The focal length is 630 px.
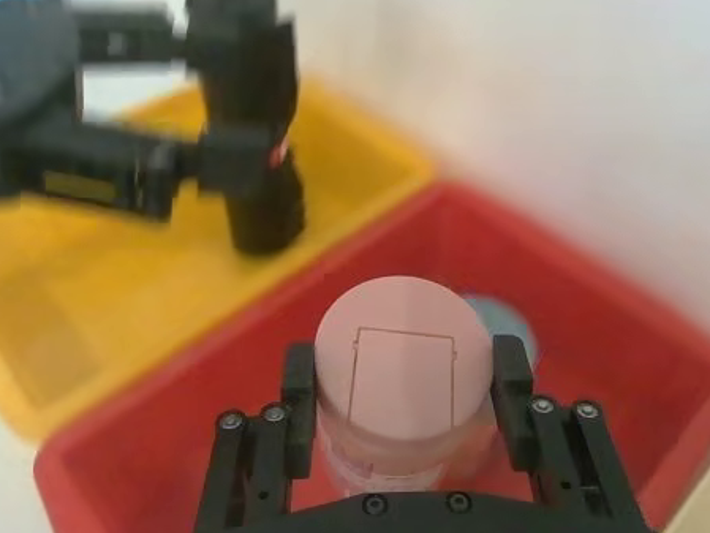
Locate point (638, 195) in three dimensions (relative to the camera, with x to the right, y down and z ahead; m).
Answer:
(0.132, -0.033, 0.284)

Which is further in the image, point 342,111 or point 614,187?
point 342,111

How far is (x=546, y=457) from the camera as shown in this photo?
0.417 ft

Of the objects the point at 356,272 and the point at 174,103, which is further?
the point at 174,103

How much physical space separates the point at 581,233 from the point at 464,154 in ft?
0.255

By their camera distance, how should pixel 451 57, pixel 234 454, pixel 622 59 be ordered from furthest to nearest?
pixel 451 57 → pixel 622 59 → pixel 234 454

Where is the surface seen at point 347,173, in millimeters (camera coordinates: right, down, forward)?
(-5, -57, 376)

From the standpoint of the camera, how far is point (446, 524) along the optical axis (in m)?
0.100

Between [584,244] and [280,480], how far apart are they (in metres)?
0.240

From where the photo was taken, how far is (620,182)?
287mm

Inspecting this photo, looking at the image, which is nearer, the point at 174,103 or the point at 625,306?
the point at 625,306

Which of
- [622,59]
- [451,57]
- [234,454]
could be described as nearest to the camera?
[234,454]

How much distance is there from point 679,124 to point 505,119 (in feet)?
0.289

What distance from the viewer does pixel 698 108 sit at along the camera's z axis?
0.783 ft

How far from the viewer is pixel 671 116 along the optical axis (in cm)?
25.0

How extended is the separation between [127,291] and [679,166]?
281 millimetres

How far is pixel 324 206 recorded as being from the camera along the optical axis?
0.383m

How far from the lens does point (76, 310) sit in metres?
0.337

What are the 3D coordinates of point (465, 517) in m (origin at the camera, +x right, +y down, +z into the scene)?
(0.018, 0.040, 0.101)

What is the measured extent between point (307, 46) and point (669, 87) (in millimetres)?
232

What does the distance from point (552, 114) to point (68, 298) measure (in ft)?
0.889

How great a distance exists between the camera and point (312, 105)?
0.371 meters

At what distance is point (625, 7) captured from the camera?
23.9cm
